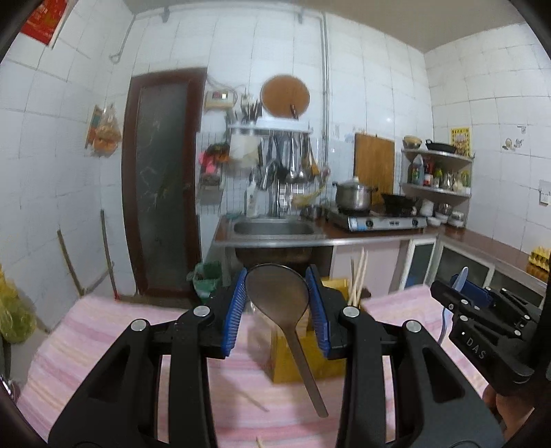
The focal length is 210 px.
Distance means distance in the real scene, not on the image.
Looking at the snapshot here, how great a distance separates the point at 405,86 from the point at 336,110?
0.94m

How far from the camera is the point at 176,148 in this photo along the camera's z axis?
1.38m

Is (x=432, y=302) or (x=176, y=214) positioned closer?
(x=432, y=302)

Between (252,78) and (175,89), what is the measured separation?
0.59 m

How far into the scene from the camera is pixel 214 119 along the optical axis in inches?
53.53

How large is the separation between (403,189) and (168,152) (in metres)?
2.03

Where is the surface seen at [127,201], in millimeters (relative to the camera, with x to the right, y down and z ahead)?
(-1169, -144, 1387)

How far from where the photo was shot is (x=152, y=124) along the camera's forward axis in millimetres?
1298

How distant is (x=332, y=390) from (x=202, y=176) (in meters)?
1.35

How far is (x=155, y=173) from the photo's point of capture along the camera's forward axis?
4.573 ft

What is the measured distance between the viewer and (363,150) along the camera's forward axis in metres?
1.58

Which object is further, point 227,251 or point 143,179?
point 143,179

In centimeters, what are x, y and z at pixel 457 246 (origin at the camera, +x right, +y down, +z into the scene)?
(123.8, 18.0, 104.2)

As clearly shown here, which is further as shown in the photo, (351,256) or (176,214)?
(176,214)

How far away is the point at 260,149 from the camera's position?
1.40 metres

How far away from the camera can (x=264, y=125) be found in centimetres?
136.9

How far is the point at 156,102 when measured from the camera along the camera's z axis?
49.67 inches

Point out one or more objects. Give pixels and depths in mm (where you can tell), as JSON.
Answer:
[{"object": "yellow plastic utensil holder", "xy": [293, 365]}, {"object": "dark metal spoon", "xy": [280, 298], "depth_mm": 110}, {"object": "single loose chopstick", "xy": [260, 443]}, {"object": "pink striped cloth", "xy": [103, 331]}]
